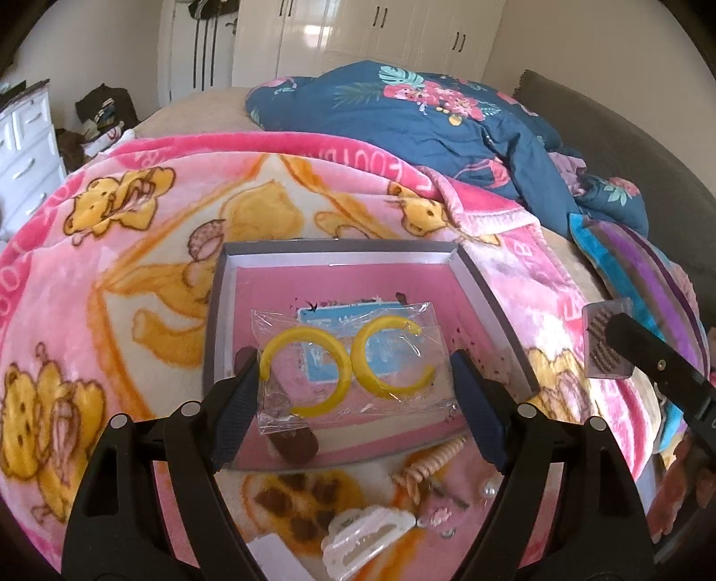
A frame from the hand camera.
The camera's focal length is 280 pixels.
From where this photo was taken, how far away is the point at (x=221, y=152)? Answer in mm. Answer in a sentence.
The range from the camera to the point at (x=221, y=152) is 423 millimetres.

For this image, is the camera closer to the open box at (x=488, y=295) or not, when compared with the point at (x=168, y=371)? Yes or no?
no

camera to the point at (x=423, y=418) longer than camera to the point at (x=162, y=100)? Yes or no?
no

